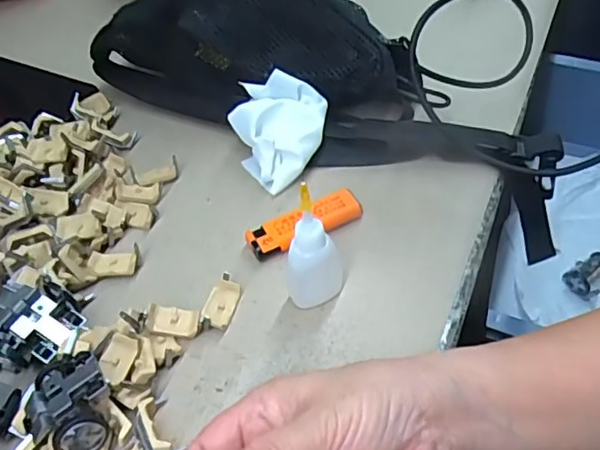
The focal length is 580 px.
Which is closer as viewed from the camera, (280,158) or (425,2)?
(280,158)

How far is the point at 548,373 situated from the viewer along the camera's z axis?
0.925ft

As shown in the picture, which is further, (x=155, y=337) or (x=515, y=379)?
(x=155, y=337)

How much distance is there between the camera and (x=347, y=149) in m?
0.442

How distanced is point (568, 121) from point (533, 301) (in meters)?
0.277

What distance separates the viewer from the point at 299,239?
331 mm

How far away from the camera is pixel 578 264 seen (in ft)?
2.196

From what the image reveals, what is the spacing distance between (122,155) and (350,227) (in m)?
0.202

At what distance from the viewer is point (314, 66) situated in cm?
44.6

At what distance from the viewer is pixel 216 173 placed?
45.7 centimetres

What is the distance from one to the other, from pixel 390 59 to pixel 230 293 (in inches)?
8.64

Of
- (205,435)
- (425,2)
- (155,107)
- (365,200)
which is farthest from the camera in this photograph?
(425,2)

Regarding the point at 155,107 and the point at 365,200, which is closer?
the point at 365,200

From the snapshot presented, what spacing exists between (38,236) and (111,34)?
188 mm

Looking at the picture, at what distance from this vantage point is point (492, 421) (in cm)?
27.6

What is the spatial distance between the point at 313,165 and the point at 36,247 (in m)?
0.207

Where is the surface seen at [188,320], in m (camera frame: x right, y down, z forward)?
(-0.068, 0.059, 0.359)

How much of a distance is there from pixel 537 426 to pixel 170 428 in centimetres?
19.1

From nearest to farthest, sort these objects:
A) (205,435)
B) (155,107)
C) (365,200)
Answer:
(205,435) < (365,200) < (155,107)

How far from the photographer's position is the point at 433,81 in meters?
0.451

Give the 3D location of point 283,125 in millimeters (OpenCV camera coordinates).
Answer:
(-12, -73, 428)

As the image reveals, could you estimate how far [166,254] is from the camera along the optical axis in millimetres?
405

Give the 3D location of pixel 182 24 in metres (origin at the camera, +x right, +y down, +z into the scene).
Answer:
(-0.089, -0.152, 0.442)
